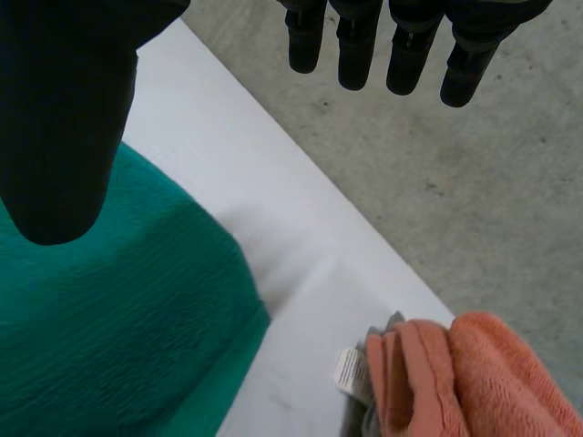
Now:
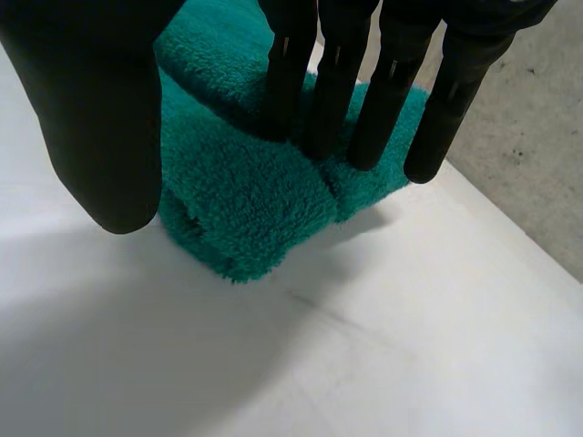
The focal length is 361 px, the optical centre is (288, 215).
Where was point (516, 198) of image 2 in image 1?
[322, 147]
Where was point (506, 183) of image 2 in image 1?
[314, 132]
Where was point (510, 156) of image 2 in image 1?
[317, 105]
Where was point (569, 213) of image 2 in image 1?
[364, 161]
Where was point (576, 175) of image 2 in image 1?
[368, 125]
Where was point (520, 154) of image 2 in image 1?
[325, 104]
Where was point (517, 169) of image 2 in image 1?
[323, 119]
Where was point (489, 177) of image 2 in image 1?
[301, 126]
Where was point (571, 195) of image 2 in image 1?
[365, 144]
